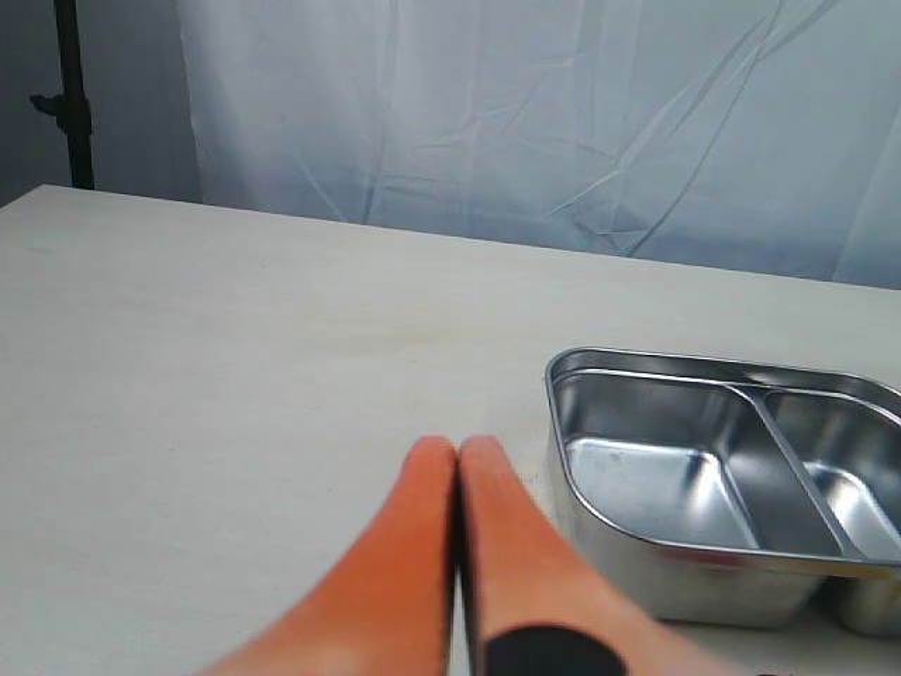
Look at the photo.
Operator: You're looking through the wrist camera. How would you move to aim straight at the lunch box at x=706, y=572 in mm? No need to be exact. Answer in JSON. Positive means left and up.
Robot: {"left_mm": -108, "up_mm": -138}
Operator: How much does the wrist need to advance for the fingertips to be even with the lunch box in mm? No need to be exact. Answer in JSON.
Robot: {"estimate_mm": 138}
